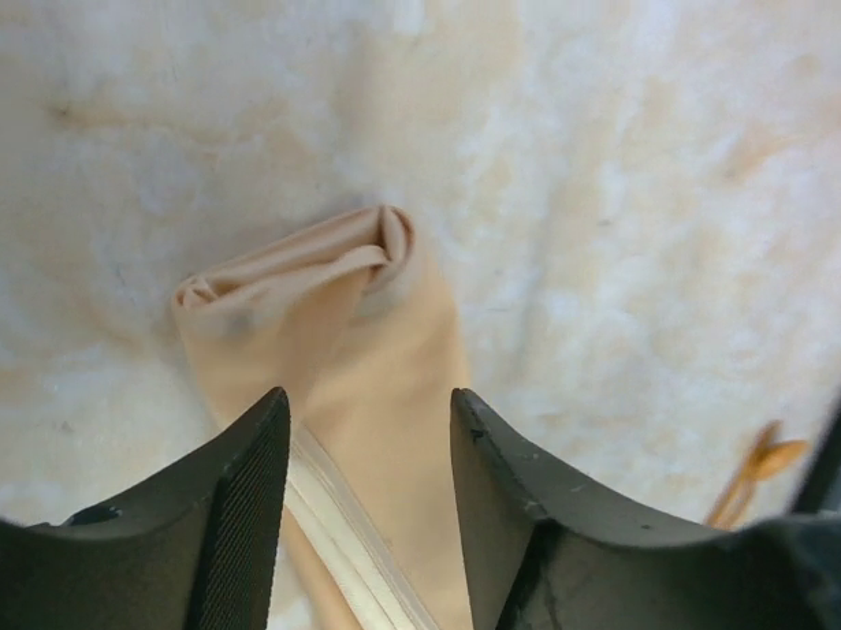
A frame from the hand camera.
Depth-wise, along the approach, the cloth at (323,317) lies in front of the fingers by 2.9 cm.
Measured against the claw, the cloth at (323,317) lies left.
